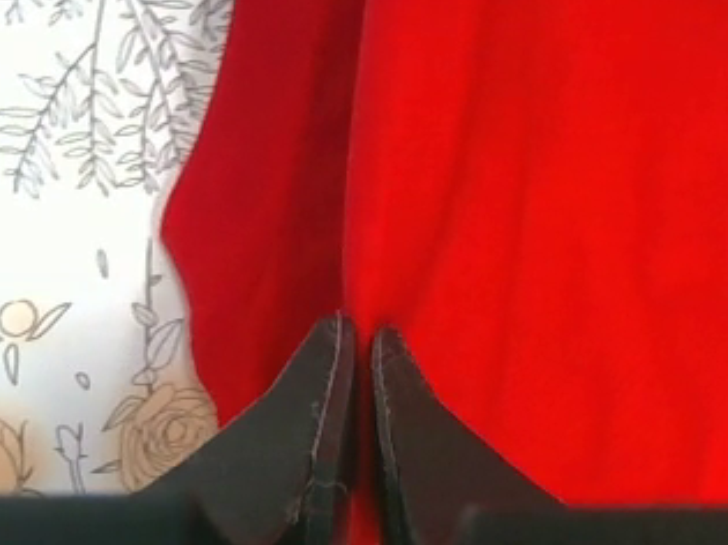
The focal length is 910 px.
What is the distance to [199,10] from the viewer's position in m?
0.201

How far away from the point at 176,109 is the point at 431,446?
0.423ft

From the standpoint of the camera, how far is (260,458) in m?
0.089

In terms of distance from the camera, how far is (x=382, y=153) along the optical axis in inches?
6.10

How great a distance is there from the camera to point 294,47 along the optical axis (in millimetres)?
193

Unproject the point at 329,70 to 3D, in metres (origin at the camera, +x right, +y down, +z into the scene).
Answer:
(-0.007, -0.043, 0.190)

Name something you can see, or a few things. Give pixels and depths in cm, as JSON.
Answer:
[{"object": "red t-shirt", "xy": [685, 88], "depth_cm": 21.4}]

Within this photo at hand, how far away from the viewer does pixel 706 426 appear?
0.216 meters

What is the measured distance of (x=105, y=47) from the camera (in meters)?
0.195

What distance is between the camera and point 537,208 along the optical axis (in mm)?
198

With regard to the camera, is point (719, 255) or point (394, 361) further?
point (719, 255)

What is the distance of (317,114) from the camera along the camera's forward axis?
189 millimetres

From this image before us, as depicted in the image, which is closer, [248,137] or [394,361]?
[394,361]

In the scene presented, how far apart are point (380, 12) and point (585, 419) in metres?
0.102

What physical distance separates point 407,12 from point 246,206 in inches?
2.19

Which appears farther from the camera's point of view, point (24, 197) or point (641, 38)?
point (641, 38)

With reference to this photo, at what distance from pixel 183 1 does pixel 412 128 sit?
7.3 centimetres

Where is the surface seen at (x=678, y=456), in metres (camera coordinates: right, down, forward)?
(0.074, 0.043, 0.214)
